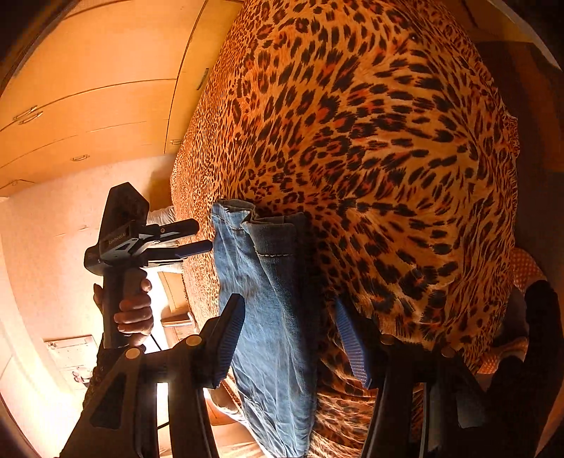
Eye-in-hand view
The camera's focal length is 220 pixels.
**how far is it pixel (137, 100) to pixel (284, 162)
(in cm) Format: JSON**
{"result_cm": 99.9}

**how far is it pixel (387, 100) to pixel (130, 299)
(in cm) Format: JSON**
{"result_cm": 28.7}

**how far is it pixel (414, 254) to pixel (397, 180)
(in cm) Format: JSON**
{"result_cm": 3.5}

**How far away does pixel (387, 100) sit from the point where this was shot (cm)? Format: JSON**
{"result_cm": 8.0}

